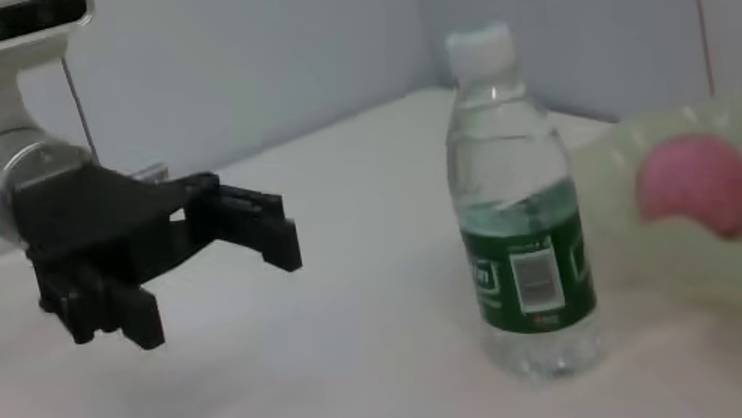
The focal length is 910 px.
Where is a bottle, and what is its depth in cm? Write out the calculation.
Position in the image: (526, 232)
Edge pixels: (479, 30), (551, 374)
Span in pixels = sqrt((551 - 479)^2 + (374 - 30)^2) = 351 px
Actual span: about 17.7 cm
Depth = focal length * actual span / span in pixels = 910 * 17.7 / 351 = 45.9 cm
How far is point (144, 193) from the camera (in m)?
0.43
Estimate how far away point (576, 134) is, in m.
0.78
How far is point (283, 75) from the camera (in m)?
0.96
